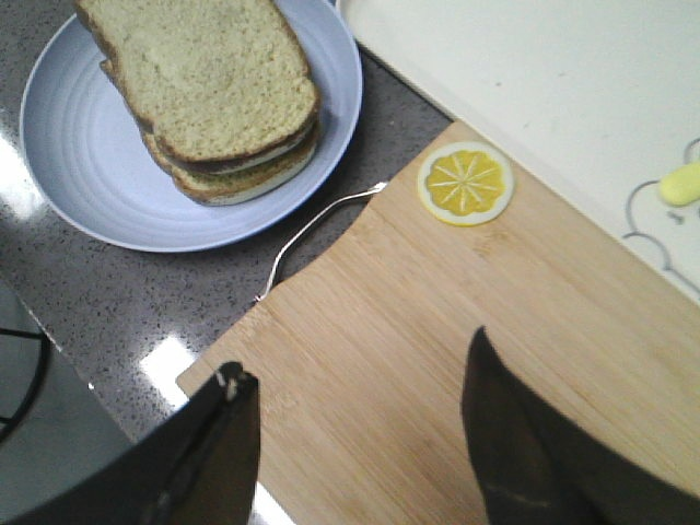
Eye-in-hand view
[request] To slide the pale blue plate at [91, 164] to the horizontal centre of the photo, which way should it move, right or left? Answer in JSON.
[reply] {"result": "right"}
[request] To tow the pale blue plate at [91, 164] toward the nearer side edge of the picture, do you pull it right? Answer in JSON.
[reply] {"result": "no"}
